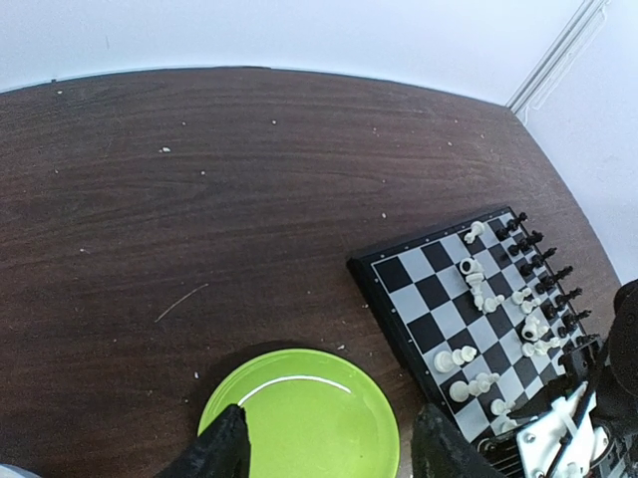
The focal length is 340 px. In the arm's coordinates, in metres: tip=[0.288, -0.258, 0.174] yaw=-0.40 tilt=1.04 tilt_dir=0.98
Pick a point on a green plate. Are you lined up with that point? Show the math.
Green plate: at (322, 422)
Going straight down, the gripper lands at: (264, 433)
Offset right in the picture: about 0.045 m
Offset up in the picture: about 0.011 m
Picture right, in the arm's axes = (cos(yaw), sin(yaw)) = (cos(-0.40), sin(-0.40)) = (0.921, -0.389)
Picture up, in the arm's axes = (-sin(yaw), cos(yaw)) = (0.389, 0.921)
Move = offset right * picture right + offset up * picture up = 0.045 * (0.921, -0.389) + 0.011 * (0.389, 0.921) = (0.046, -0.007) m
New position = tip + move = (0.288, -0.258) + (0.046, -0.007) = (0.334, -0.265) m
Distance to move = sqrt(0.046^2 + (-0.007)^2) = 0.047 m
Lined up (within 0.02 m)? 0.047 >= 0.02, so no
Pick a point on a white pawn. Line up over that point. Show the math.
White pawn: at (477, 228)
Going straight down, the gripper lands at: (264, 433)
Offset right in the picture: about 0.224 m
Offset up in the picture: about 0.222 m
Picture right, in the arm's axes = (cos(yaw), sin(yaw)) = (cos(-0.40), sin(-0.40)) = (0.921, -0.389)
Picture up, in the arm's axes = (-sin(yaw), cos(yaw)) = (0.389, 0.921)
Move = offset right * picture right + offset up * picture up = 0.224 * (0.921, -0.389) + 0.222 * (0.389, 0.921) = (0.293, 0.117) m
New position = tip + move = (0.288, -0.258) + (0.293, 0.117) = (0.581, -0.141) m
Distance to move = sqrt(0.293^2 + 0.117^2) = 0.315 m
Lined up before the move (within 0.02 m)? 0.315 >= 0.02, so no
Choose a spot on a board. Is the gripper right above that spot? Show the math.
Board: at (415, 289)
Going straight down, the gripper lands at: (264, 433)
Offset right in the picture: about 0.129 m
Offset up in the picture: about 0.134 m
Picture right, in the arm's axes = (cos(yaw), sin(yaw)) = (cos(-0.40), sin(-0.40)) = (0.921, -0.389)
Picture up, in the arm's axes = (-sin(yaw), cos(yaw)) = (0.389, 0.921)
Move = offset right * picture right + offset up * picture up = 0.129 * (0.921, -0.389) + 0.134 * (0.389, 0.921) = (0.171, 0.073) m
New position = tip + move = (0.288, -0.258) + (0.171, 0.073) = (0.459, -0.185) m
Distance to move = sqrt(0.171^2 + 0.073^2) = 0.186 m
Lined up (within 0.02 m)? 0.186 >= 0.02, so no
